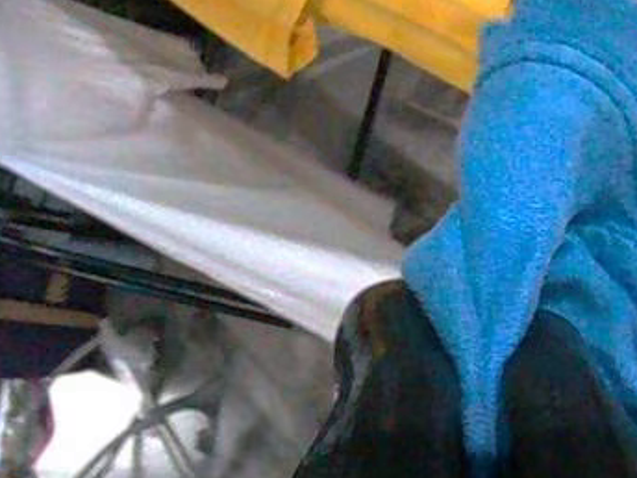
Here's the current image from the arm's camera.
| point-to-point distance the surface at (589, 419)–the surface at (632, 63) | 4.7 centimetres |
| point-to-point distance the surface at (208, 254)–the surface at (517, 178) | 65.4 centimetres |
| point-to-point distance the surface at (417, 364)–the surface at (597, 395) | 1.7 centimetres |
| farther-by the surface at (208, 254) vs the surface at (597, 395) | 65.7 centimetres |
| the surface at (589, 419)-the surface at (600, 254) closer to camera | the surface at (589, 419) |
